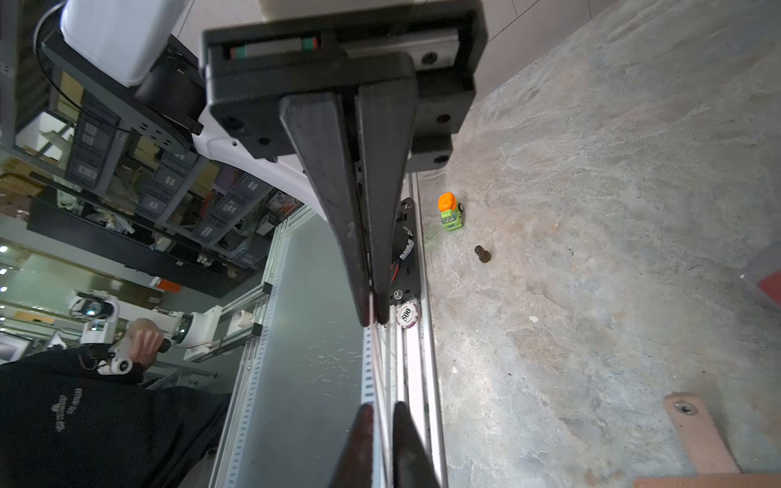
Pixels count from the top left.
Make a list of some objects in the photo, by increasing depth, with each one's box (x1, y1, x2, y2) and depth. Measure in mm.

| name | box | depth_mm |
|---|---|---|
| green orange toy car | [438, 192, 463, 231] | 429 |
| white poker chip | [396, 301, 419, 329] | 433 |

